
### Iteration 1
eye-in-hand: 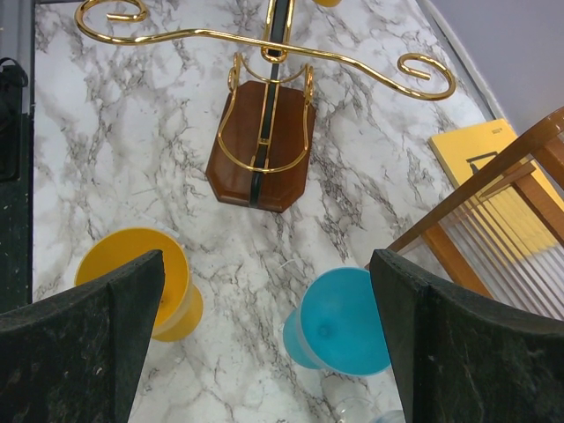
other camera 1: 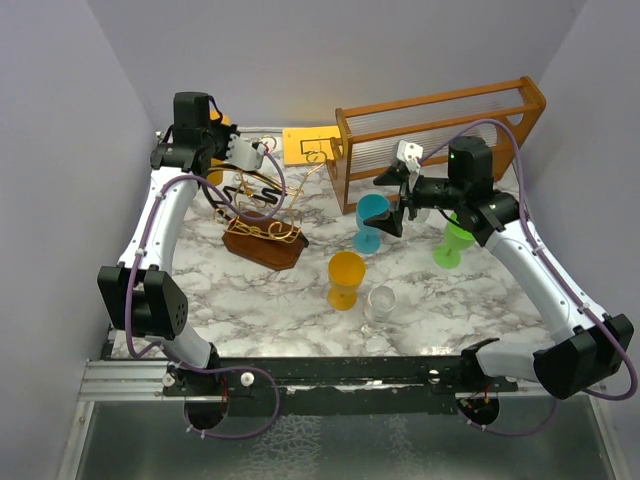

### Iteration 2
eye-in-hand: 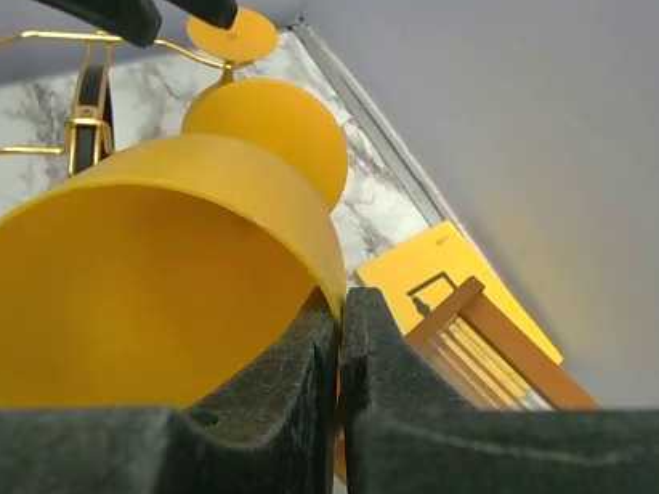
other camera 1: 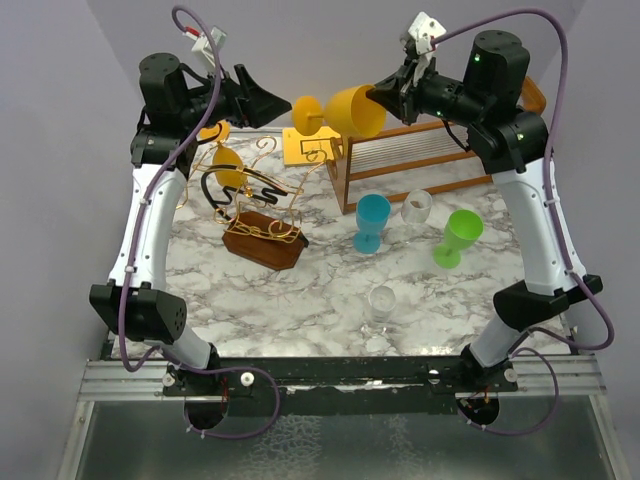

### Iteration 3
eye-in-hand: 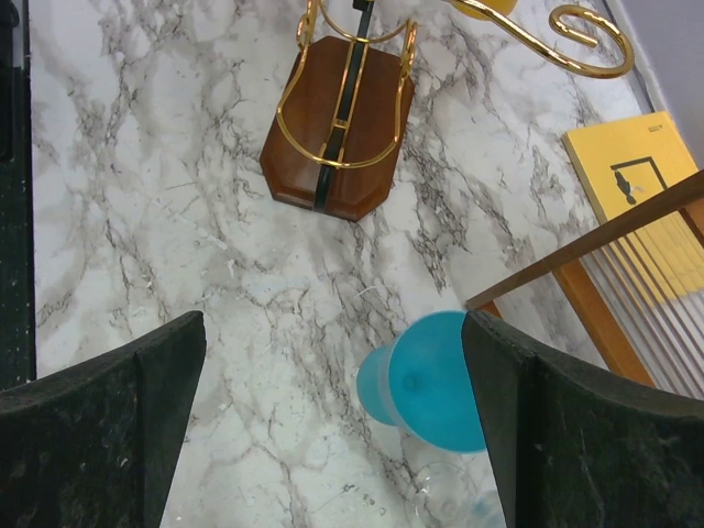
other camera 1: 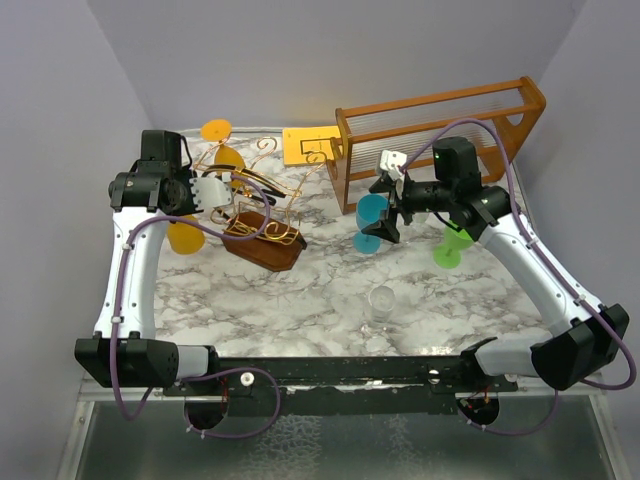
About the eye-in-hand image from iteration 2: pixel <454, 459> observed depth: 0.033 m
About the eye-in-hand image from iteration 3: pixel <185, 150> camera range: 0.448 m
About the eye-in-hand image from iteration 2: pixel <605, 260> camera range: 0.622 m
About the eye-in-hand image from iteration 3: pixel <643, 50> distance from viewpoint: 0.575 m
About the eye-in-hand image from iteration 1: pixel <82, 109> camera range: 0.509 m
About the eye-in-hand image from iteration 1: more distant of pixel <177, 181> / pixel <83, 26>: pixel <177, 181>
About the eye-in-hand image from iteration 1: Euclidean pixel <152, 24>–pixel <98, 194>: 0.331 m
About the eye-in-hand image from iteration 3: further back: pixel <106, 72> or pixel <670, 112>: pixel <670, 112>
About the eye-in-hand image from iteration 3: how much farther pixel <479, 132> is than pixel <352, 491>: 0.124 m
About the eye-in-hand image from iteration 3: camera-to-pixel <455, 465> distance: 0.396 m
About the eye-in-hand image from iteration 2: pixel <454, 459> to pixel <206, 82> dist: 0.856 m
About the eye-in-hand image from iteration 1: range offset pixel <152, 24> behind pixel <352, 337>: 0.257 m
